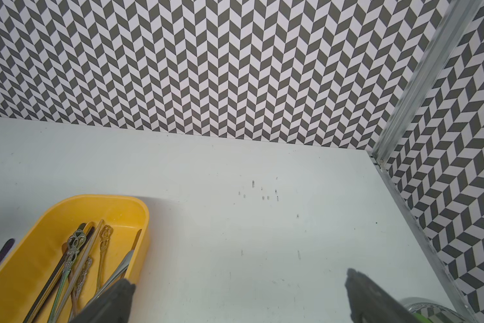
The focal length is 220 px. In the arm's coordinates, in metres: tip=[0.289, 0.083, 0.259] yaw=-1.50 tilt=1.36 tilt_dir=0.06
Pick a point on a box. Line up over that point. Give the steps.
Box: pixel (114, 200)
Spot straight below the gripper: below the picture
Offset right in the picture ≈ -0.177 m
Offset up in the picture ≈ 0.199 m
Picture right, in the arm's axes = (cos(yaw), sin(yaw)) = (cos(-1.50), sin(-1.50)) = (0.071, -0.997)
Picture up, in the arm's axes = (-sin(yaw), cos(yaw)) = (0.997, 0.071)
Move = offset right * picture right + offset up * picture up = -0.177 * (0.071, -0.997) + 0.199 * (0.997, 0.071) = (0.186, 0.191) m
Goal = tip + move = (0.289, 0.083) + (0.186, 0.191) = (0.475, 0.274) m
Length of the move = sqrt(0.186^2 + 0.191^2) = 0.267 m
Lined up before the move (within 0.02 m)? 0.267 >= 0.02, so no
